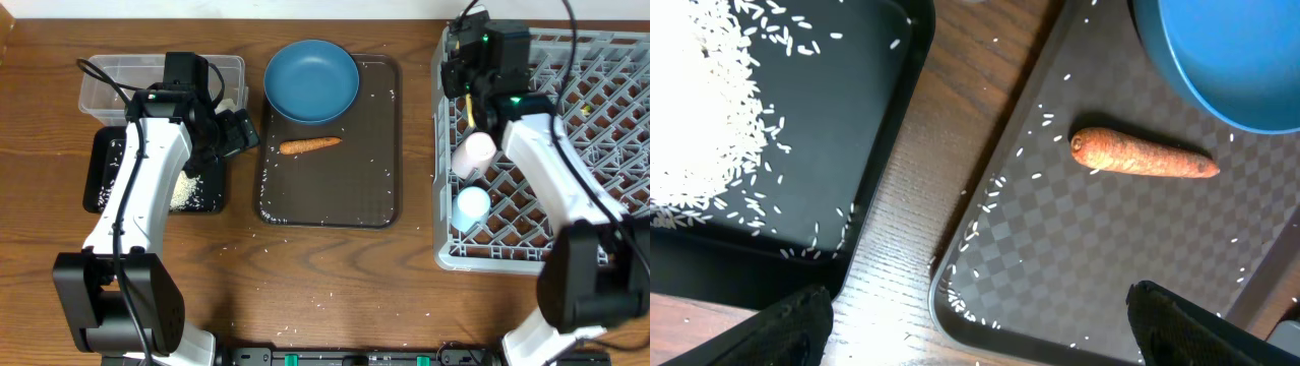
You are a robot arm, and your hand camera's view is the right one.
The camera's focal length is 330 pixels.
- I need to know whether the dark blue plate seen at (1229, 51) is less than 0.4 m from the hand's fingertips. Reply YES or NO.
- YES.
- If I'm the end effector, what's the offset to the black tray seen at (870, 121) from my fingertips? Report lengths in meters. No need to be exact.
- 0.06 m to the left, 0.02 m up, 0.12 m forward.
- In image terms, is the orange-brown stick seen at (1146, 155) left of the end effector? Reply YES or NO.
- NO.
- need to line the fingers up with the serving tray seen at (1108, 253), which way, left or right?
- Right.
